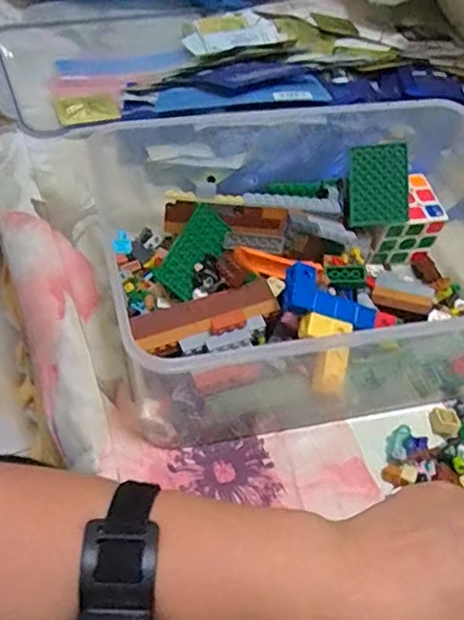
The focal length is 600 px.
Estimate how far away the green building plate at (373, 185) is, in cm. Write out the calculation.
Edges: (377, 144), (377, 227)
Real size ≈ 6.7 cm
Size in the image = 227 - 144 = 83 px
Depth = focal length * real size / size in the image = 600 * 6.7 / 83 = 48.4 cm
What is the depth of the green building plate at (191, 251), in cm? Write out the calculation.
Edges: (218, 215), (168, 292)
Real size ≈ 7.3 cm
Size in the image = sqrt((218 - 168)^2 + (292 - 215)^2) = 92 px
Depth = focal length * real size / size in the image = 600 * 7.3 / 92 = 47.6 cm
